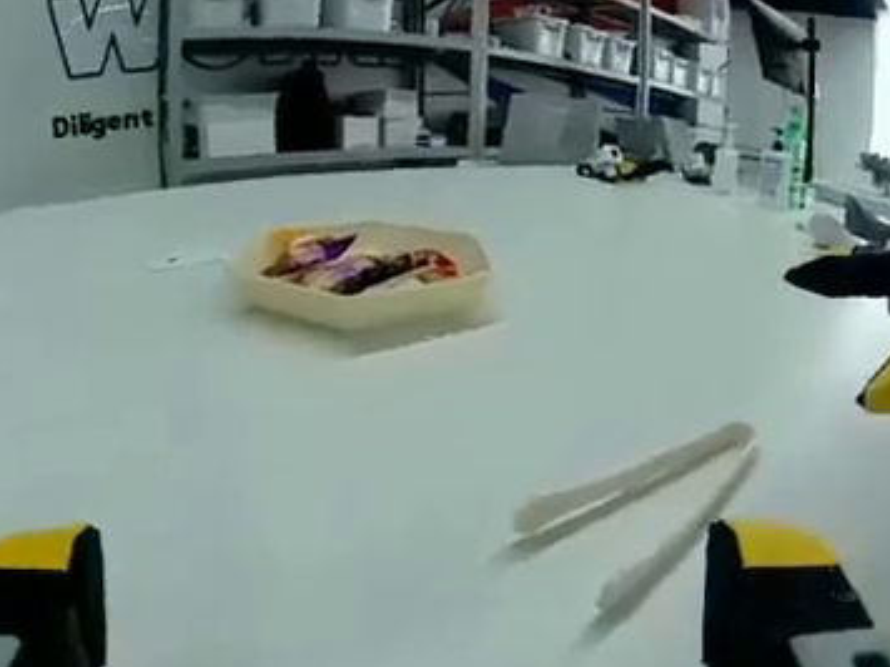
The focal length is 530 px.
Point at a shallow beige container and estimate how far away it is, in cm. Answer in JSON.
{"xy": [352, 312], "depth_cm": 32.9}
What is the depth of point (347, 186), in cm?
98.6
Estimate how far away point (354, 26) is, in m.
2.099
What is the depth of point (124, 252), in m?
0.540
